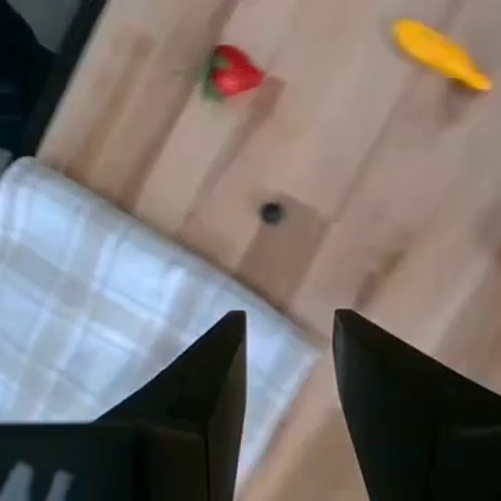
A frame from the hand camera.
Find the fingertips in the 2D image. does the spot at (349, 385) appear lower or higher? In the 2D image, the spot at (349, 385) appears lower than the fingertips.
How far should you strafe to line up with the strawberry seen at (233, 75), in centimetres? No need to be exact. Around 2 cm to the left.
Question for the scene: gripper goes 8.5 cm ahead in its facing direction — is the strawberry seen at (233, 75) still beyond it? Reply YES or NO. YES
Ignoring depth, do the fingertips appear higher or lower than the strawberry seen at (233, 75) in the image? The fingertips are lower in the image.
